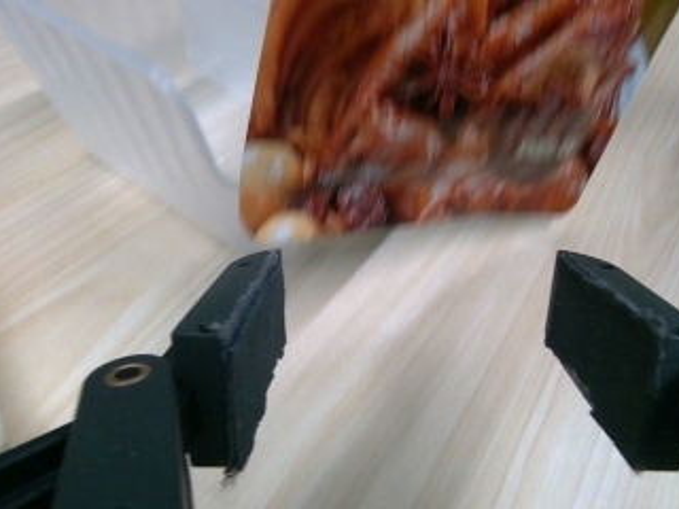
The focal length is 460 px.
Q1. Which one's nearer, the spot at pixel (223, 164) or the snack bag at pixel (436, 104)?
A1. The snack bag at pixel (436, 104).

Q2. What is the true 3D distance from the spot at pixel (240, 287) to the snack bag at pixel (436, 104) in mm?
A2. 106 millimetres.

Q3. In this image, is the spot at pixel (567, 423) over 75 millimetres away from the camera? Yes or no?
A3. Yes.

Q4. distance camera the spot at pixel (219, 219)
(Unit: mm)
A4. 190 millimetres.

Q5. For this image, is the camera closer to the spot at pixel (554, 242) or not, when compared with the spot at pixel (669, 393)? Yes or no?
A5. No.

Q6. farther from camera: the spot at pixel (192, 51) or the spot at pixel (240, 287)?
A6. The spot at pixel (192, 51).

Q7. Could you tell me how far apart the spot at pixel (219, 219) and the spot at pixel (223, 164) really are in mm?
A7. 58 millimetres.

